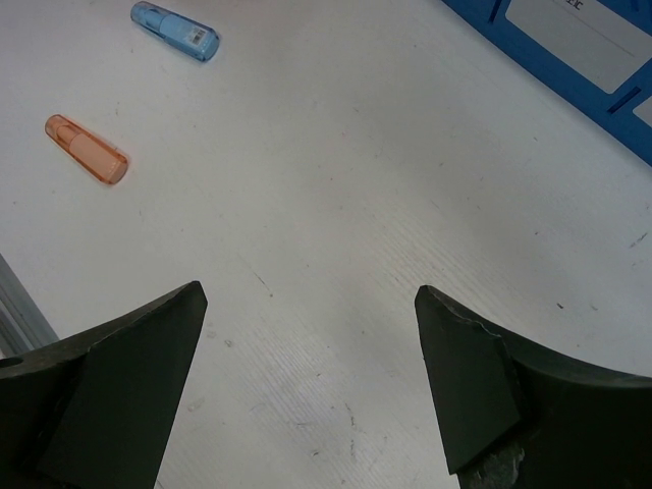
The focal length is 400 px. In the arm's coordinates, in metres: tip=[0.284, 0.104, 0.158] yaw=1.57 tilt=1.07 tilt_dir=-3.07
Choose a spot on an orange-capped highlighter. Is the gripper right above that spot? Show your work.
Orange-capped highlighter: pixel (103, 160)
Spot straight below the gripper: (342, 307)
Offset right in the image ≈ -0.193 m
Offset up in the image ≈ 0.116 m
Image right, in the arm's axes = (cos(yaw), sin(yaw)) = (cos(1.57), sin(1.57)) = (0.001, 1.000)
Image up, in the arm's axes = (-sin(yaw), cos(yaw)) = (-1.000, 0.001)
Move = offset right × image right + offset up × image up = -0.193 × (0.001, 1.000) + 0.116 × (-1.000, 0.001) = (-0.116, -0.193) m
Goal = tip + move = (0.284, 0.104) + (-0.116, -0.193) = (0.168, -0.089) m
Length of the move = √((-0.116)² + (-0.193)²) = 0.225 m
Lined up (within 0.02 m)? 0.225 ≥ 0.02, so no
